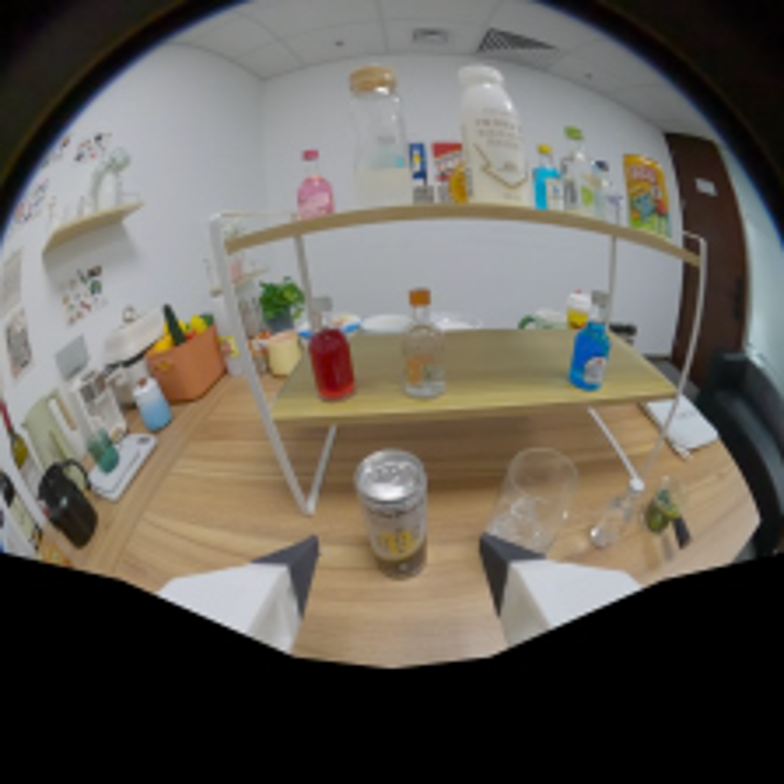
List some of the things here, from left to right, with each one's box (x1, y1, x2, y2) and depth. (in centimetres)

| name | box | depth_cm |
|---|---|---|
| orange storage basket | [147, 326, 224, 402] | 60.2 |
| wooden two-tier shelf | [210, 203, 707, 514] | 31.6 |
| pink liquid bottle | [298, 150, 332, 220] | 27.5 |
| red liquid bottle | [308, 298, 354, 402] | 26.5 |
| silver beverage can | [354, 452, 427, 578] | 21.8 |
| clear glass bottle | [402, 287, 444, 399] | 25.6 |
| clear drinking glass | [486, 448, 578, 553] | 21.7 |
| blue liquid bottle | [532, 144, 564, 210] | 26.3 |
| clear glass bottle | [560, 126, 595, 217] | 16.7 |
| blue liquid bottle | [570, 301, 609, 392] | 25.2 |
| clear glass bottle | [592, 476, 644, 550] | 23.8 |

